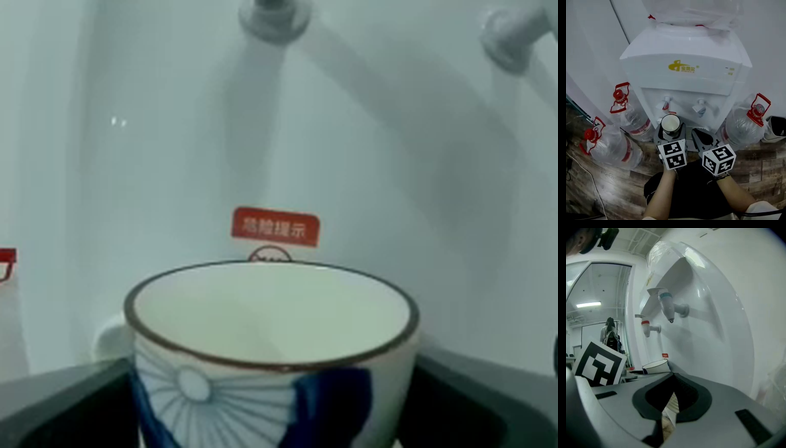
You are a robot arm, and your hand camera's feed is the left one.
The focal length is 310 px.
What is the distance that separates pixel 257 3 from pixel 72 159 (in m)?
0.097

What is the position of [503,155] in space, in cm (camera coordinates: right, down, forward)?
(9.7, -2.8, 11.4)

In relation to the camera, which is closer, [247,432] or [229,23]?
[247,432]

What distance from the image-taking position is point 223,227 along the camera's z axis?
11.5 centimetres

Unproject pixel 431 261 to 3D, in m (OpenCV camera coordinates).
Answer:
(0.062, 0.016, 0.118)

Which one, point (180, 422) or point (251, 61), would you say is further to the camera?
point (251, 61)

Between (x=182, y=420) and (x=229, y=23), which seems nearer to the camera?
(x=182, y=420)

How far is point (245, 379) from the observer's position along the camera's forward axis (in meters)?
0.070

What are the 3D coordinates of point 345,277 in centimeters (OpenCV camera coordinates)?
(2.5, 2.1, 11.6)

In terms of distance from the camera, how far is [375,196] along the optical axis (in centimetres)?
11.5

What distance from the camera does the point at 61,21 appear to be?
103mm

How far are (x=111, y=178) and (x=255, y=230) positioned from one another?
0.061 metres

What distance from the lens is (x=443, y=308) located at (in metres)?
0.120

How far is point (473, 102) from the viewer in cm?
11.2

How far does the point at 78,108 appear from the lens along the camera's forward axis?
10.7 centimetres

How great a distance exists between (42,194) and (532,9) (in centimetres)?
21.8

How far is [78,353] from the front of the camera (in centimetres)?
12.9

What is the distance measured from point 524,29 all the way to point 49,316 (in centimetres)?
23.8

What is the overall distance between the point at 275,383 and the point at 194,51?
4.64 inches

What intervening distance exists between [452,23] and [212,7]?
10.4 cm

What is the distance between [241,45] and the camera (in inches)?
4.28
